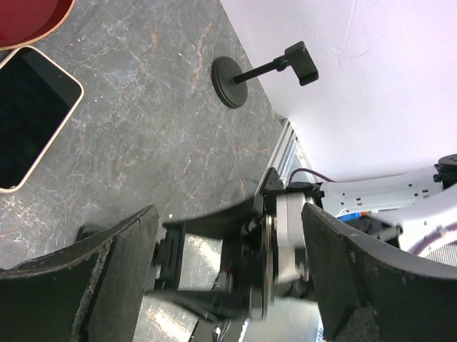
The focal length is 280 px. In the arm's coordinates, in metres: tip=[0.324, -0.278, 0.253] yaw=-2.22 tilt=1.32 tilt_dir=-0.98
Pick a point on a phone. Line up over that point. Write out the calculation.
Phone: at (40, 95)
Going straight down, the gripper lands at: (53, 230)
Offset right in the picture ≈ -0.040 m
Offset up in the picture ≈ 0.139 m
Picture right, in the arm's axes = (cos(yaw), sin(yaw)) = (cos(-2.22), sin(-2.22)) = (-0.605, -0.797)
Picture up, in the arm's axes = (-sin(yaw), cos(yaw)) = (0.797, -0.605)
Move = offset right * picture right + offset up * picture up = -0.040 * (-0.605, -0.797) + 0.139 * (0.797, -0.605) = (0.135, -0.052) m
New position = tip + move = (0.324, -0.278) + (0.135, -0.052) = (0.459, -0.330) m
Length of the move = sqrt(0.135^2 + (-0.052)^2) = 0.145 m
Lined up to begin with (within 0.02 m)? 0.145 >= 0.02, so no
